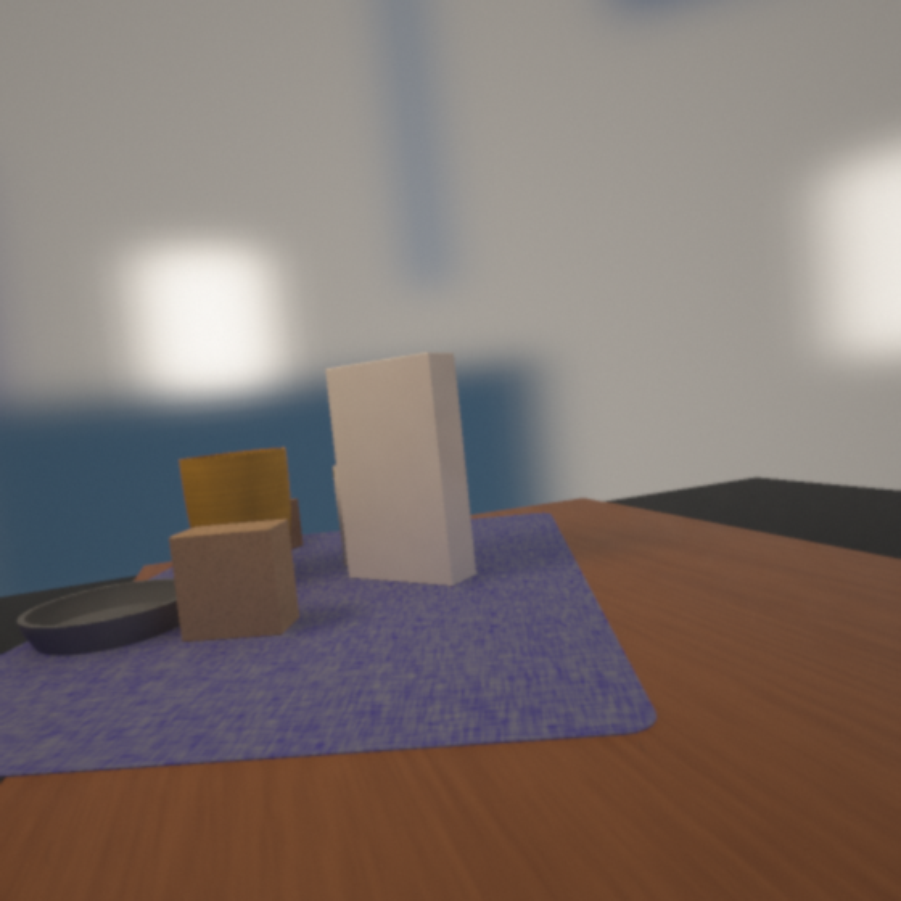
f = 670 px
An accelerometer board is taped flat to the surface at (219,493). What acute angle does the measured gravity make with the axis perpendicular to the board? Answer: about 88°
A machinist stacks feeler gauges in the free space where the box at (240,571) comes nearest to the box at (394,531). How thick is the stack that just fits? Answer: about 4.1in
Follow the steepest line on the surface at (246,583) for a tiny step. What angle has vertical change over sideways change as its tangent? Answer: about 90°
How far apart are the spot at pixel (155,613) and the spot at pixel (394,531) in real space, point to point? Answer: about 7.8in
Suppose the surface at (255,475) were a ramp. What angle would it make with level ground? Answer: about 89°
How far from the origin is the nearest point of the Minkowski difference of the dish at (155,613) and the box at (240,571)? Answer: about 0.6in
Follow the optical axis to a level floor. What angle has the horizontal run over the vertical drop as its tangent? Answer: about 86°
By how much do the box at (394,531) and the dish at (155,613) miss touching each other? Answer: about 5.2in
